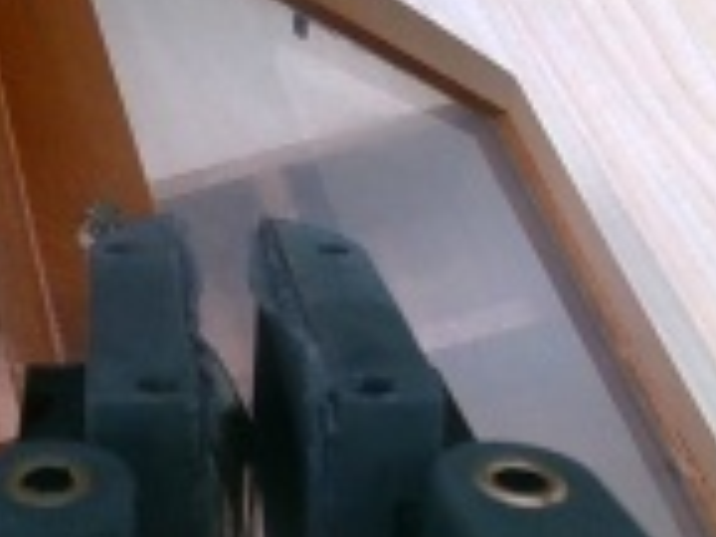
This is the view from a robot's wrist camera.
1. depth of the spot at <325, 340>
I'd estimate 3.4 inches.
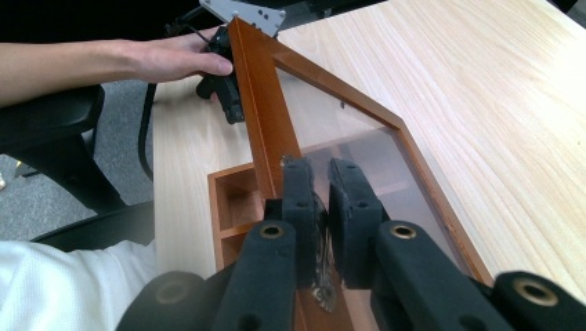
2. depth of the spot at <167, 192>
I'd estimate 14.1 inches.
